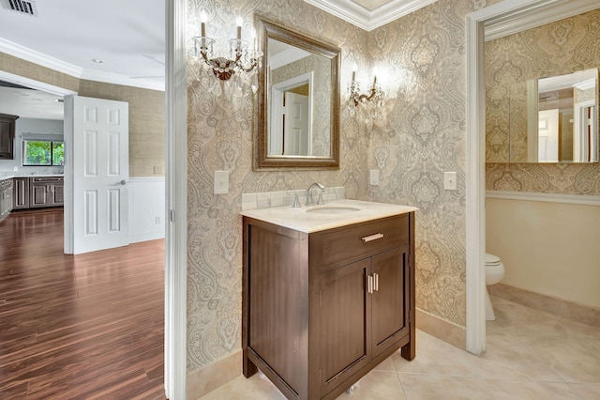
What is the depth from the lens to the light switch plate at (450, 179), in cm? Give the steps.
Edge pixels: (450, 171), (450, 190)
Physical size parallel to the image plane: about 12.5 cm
Size in the image = 190 - 171 = 19 px
Focal length: about 320 px
Depth = focal length * physical size / size in the image = 320 * 12.5 / 19 = 210.5 cm
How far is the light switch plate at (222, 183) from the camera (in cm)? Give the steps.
Edge pixels: (221, 170), (221, 194)
Physical size parallel to the image plane: about 13.1 cm
Size in the image = 194 - 170 = 24 px
Depth = focal length * physical size / size in the image = 320 * 13.1 / 24 = 174.7 cm
